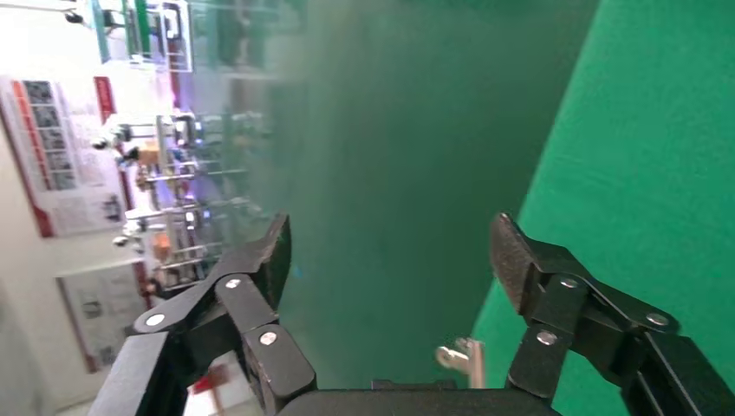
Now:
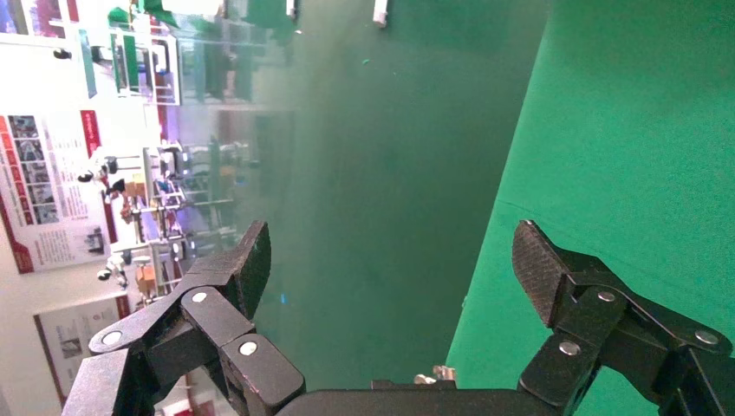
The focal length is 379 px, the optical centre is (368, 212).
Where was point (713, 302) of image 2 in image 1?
out of view
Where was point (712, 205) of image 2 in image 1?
out of view
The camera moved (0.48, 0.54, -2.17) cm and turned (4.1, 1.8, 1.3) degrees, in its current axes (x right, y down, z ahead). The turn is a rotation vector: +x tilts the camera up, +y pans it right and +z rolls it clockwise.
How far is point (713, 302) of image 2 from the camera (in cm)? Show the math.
Same point in image 1: out of view, so can't triangulate
Depth by eye ≈ 25.4 cm
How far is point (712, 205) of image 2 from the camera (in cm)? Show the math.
Same point in image 1: out of view, so can't triangulate
Depth by eye ≈ 24.6 cm
